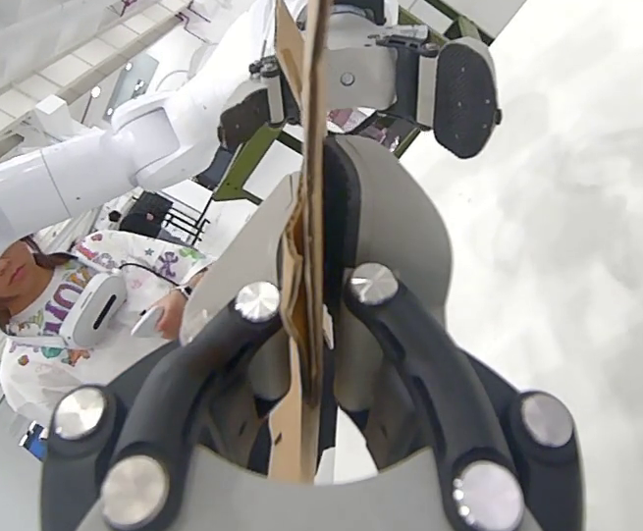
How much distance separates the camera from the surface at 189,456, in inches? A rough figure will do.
The surface at 189,456 sits about 3 in away.
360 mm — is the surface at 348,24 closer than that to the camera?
Yes
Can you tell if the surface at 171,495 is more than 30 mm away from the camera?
Yes
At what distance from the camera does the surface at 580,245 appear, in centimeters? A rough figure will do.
Depth: 32 cm.
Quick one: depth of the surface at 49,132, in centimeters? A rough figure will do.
The depth is 490 cm.
